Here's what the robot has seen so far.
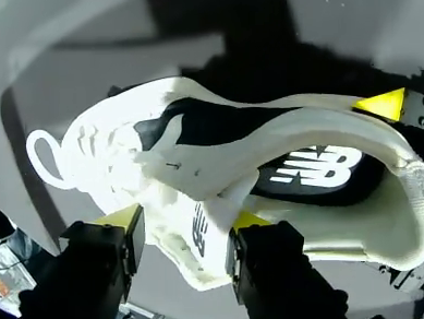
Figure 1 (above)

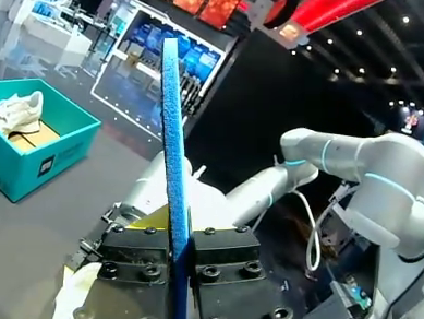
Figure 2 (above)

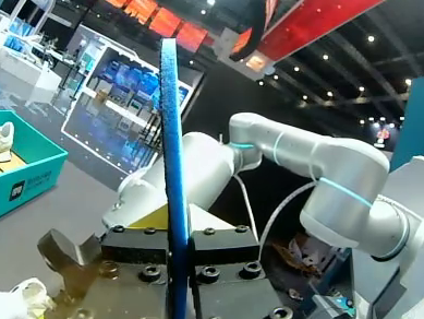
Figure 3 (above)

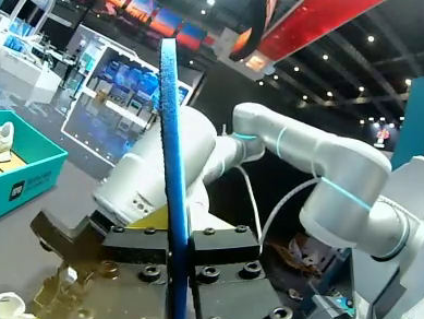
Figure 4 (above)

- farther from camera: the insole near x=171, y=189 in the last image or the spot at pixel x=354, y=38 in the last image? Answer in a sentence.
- Given the insole near x=171, y=189 in the last image and the spot at pixel x=354, y=38 in the last image, the farther one from the lens is the spot at pixel x=354, y=38 in the last image.
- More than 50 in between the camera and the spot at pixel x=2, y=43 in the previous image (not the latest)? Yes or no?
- Yes.
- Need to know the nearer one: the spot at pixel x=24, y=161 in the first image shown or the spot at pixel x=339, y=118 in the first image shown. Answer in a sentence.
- Of the spot at pixel x=339, y=118 in the first image shown and the spot at pixel x=24, y=161 in the first image shown, the one nearer the lens is the spot at pixel x=339, y=118 in the first image shown.
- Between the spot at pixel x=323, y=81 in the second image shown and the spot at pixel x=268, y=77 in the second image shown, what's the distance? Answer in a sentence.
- Going straight from the spot at pixel x=323, y=81 in the second image shown to the spot at pixel x=268, y=77 in the second image shown covers 23.7 in.
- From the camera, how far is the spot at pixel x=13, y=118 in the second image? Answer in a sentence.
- Along the camera's viewing axis, the spot at pixel x=13, y=118 in the second image is 17.5 in out.
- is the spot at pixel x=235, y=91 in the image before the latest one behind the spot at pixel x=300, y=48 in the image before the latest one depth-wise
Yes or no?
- No.
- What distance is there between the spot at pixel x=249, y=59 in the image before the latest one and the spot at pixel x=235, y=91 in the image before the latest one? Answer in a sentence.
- The vector from the spot at pixel x=249, y=59 in the image before the latest one to the spot at pixel x=235, y=91 in the image before the latest one has a length of 178.3 in.
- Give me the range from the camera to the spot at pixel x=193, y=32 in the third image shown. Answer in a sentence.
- The image puts the spot at pixel x=193, y=32 in the third image shown at a depth of 232.6 in.
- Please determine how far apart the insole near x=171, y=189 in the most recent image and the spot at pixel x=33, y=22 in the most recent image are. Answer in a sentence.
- The spot at pixel x=33, y=22 in the most recent image lies at a distance from the insole near x=171, y=189 in the most recent image of about 264.0 in.
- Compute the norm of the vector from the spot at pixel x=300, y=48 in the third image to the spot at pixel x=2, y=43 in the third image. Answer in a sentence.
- The straight-line distance between the spot at pixel x=300, y=48 in the third image and the spot at pixel x=2, y=43 in the third image is 288.9 in.
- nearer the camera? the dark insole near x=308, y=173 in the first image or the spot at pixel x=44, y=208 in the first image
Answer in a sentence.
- Of the dark insole near x=308, y=173 in the first image and the spot at pixel x=44, y=208 in the first image, the shallower in depth is the dark insole near x=308, y=173 in the first image.
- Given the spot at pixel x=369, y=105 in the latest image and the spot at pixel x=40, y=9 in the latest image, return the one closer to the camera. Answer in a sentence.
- For the spot at pixel x=369, y=105 in the latest image versus the spot at pixel x=40, y=9 in the latest image, closer to the camera is the spot at pixel x=40, y=9 in the latest image.
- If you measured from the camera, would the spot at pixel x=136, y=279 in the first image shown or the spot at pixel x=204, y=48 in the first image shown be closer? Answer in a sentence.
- Looking at the spot at pixel x=136, y=279 in the first image shown and the spot at pixel x=204, y=48 in the first image shown, the camera sits closer to the spot at pixel x=204, y=48 in the first image shown.
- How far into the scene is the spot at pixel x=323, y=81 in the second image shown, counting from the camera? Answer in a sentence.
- The spot at pixel x=323, y=81 in the second image shown appears at a camera distance of 82.1 in.
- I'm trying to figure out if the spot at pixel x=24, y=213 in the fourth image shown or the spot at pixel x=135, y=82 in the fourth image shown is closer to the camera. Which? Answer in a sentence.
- When the spot at pixel x=24, y=213 in the fourth image shown and the spot at pixel x=135, y=82 in the fourth image shown are compared by distance to the camera, the closer is the spot at pixel x=24, y=213 in the fourth image shown.
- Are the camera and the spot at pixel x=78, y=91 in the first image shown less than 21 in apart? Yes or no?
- Yes.
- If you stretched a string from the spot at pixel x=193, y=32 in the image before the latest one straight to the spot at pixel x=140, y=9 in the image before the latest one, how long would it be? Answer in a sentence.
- Measured in 3D, the distance from the spot at pixel x=193, y=32 in the image before the latest one to the spot at pixel x=140, y=9 in the image before the latest one is 68.3 in.
